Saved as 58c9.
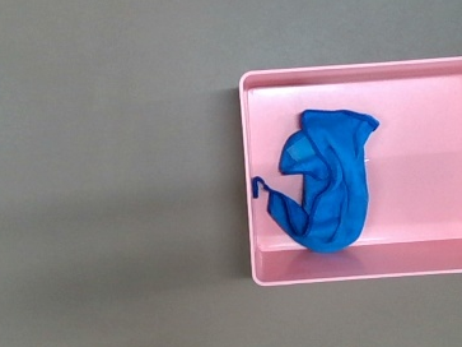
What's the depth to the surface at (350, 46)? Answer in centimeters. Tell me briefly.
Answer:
The camera depth at the surface at (350, 46) is 62.0 centimeters.
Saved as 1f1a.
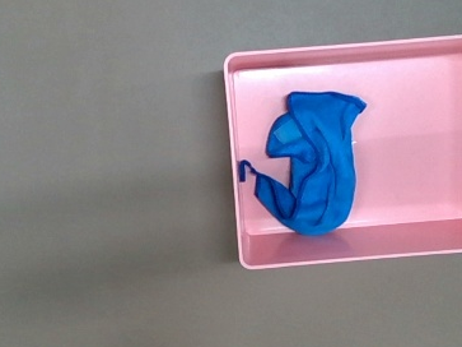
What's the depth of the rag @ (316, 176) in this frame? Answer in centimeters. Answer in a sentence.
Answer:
The camera sees the rag @ (316, 176) at a depth of 61.0 centimeters.
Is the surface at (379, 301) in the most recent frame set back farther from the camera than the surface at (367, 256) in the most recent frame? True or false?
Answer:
true
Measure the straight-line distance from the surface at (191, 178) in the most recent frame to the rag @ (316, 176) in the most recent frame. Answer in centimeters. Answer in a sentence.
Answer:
Measured in 3D, the distance from the surface at (191, 178) in the most recent frame to the rag @ (316, 176) in the most recent frame is 16.0 centimeters.
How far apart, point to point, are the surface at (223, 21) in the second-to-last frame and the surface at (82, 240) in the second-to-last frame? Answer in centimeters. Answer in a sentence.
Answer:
distance from the surface at (223, 21) in the second-to-last frame to the surface at (82, 240) in the second-to-last frame is roughly 34.1 centimeters
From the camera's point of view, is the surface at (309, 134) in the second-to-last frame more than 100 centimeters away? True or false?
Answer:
false
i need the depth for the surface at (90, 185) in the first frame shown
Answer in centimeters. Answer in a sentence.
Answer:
The camera depth at the surface at (90, 185) in the first frame shown is 64.8 centimeters.
